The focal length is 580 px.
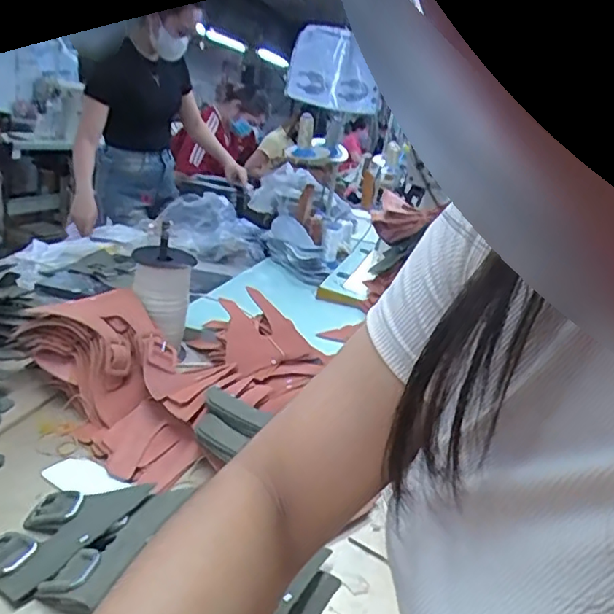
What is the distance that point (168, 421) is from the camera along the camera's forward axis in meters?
0.724

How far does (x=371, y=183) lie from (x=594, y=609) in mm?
2671

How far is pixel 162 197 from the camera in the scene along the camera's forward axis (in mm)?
1994

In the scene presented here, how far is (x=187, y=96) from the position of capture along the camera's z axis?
80.49 inches

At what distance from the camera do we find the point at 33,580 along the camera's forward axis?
0.486 meters

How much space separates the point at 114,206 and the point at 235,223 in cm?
53.3

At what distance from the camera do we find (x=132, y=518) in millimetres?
541

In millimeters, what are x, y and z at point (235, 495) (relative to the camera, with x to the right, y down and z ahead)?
(-38, 100, 306)

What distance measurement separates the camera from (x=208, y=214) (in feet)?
5.153

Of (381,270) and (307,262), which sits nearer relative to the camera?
(381,270)

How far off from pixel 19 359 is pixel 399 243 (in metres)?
0.683

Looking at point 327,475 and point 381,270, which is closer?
point 327,475

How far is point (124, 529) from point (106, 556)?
3.1cm

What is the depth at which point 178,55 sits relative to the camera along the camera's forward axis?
1941mm

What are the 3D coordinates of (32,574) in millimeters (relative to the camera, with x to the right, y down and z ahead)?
(-233, 228, 491)

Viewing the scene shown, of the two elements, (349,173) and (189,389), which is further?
(349,173)

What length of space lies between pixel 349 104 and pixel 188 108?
662 mm

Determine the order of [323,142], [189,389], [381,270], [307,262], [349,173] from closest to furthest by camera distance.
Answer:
[189,389], [381,270], [307,262], [323,142], [349,173]

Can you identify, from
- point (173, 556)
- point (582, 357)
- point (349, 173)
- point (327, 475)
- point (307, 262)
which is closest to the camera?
point (582, 357)

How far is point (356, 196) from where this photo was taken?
284.7 centimetres

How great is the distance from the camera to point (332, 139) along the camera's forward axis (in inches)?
70.20

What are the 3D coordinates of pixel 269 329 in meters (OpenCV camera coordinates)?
(-0.061, 0.037, 0.933)

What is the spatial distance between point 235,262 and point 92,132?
82.0 centimetres
